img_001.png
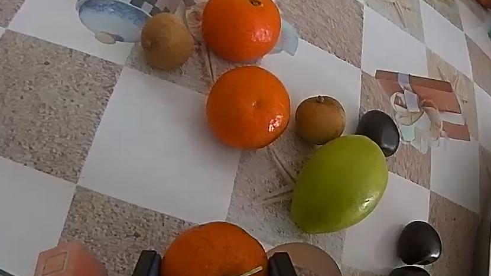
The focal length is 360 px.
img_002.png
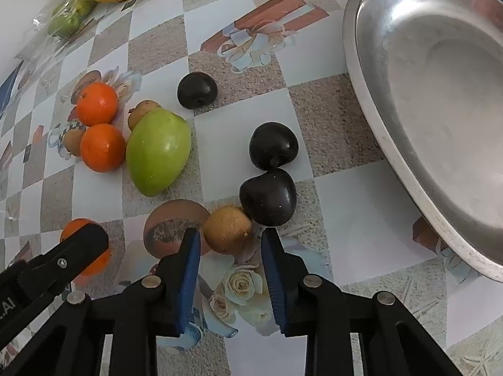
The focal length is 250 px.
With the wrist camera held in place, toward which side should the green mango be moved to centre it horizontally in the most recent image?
right
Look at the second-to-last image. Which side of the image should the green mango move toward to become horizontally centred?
left
